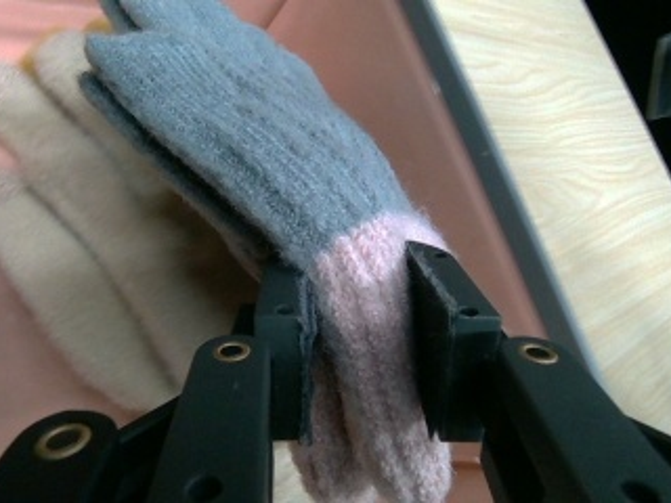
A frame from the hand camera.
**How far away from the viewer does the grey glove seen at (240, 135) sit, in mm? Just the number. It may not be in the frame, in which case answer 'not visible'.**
85

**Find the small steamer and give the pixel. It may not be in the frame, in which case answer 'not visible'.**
not visible

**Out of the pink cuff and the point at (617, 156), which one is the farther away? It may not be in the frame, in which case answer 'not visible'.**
point at (617, 156)

